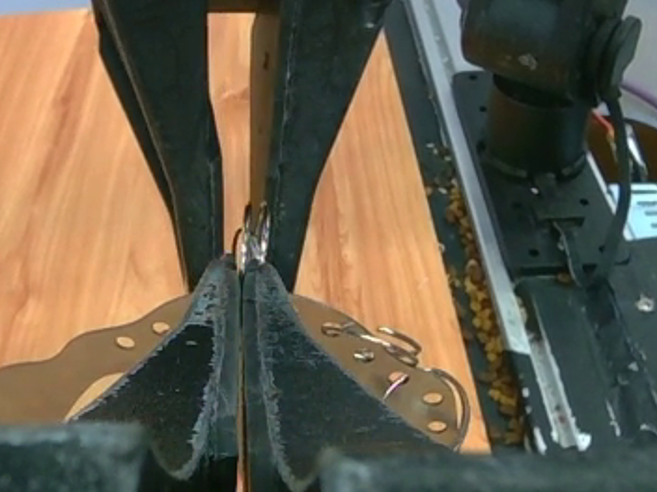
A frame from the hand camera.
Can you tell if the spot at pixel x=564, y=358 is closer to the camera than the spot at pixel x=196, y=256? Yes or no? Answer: no
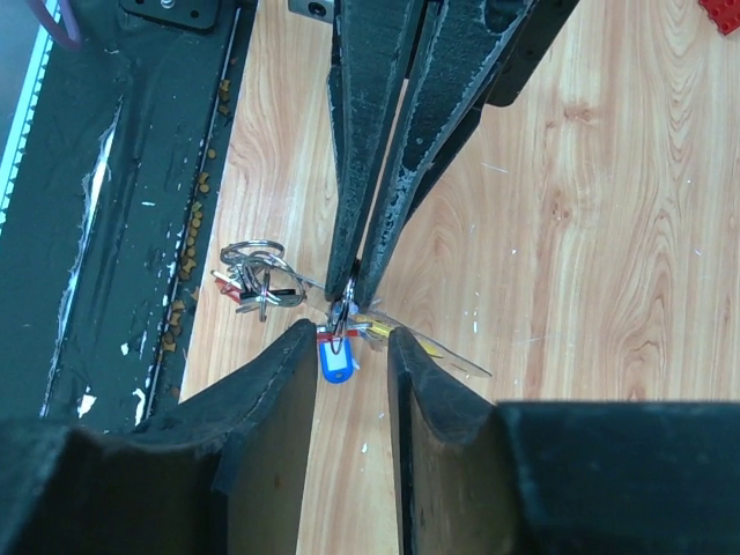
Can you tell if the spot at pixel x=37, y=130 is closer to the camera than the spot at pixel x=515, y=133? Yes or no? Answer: yes
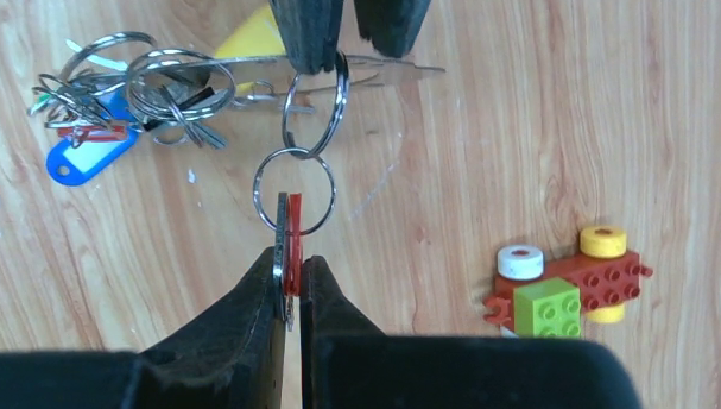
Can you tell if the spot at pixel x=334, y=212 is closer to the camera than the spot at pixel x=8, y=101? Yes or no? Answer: no
